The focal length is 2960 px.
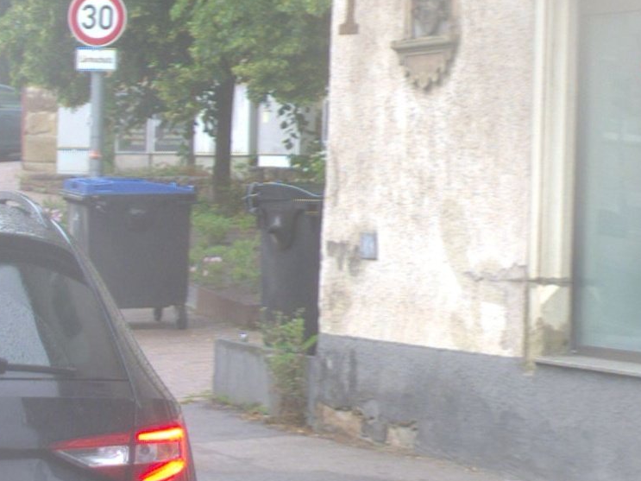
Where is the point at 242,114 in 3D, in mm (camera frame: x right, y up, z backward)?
(-968, 1563, -36817)

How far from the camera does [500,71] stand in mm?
15020

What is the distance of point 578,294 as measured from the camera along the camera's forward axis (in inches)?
565

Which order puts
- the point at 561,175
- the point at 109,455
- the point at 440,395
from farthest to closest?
the point at 440,395 → the point at 561,175 → the point at 109,455

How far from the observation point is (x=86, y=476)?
6674 millimetres

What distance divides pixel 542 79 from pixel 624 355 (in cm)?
152

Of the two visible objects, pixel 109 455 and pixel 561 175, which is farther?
pixel 561 175

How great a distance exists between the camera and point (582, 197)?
47.1 ft

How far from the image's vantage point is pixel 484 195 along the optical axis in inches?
598

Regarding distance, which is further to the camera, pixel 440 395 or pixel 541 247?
pixel 440 395

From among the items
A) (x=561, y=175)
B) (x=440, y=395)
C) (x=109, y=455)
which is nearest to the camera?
(x=109, y=455)

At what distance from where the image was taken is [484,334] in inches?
598

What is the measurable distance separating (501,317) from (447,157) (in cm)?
108

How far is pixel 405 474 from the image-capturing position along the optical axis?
14785 mm

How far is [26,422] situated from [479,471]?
27.1 ft

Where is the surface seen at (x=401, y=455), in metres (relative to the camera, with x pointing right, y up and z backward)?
(0.43, -1.13, -15.61)

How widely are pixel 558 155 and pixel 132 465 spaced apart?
7.86 metres

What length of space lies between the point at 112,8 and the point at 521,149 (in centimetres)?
1564

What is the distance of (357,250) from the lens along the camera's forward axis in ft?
55.5

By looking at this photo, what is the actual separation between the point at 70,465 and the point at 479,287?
27.8 feet

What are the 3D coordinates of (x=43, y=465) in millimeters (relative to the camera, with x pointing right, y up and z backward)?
(-627, -504, -6707)

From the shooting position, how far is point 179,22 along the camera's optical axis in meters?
34.5
